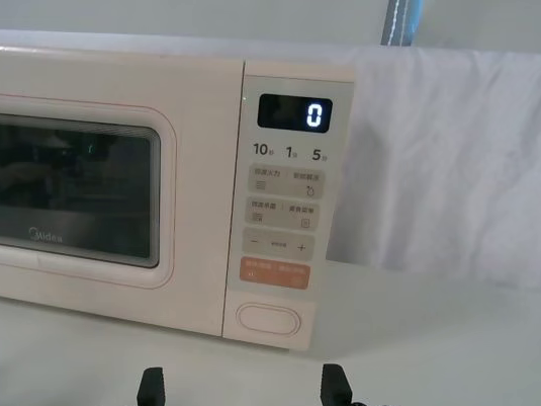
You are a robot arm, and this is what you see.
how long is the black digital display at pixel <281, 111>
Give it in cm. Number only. 5.2
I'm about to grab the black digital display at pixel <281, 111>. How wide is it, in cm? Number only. 2.3
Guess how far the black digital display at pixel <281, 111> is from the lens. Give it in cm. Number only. 29.1
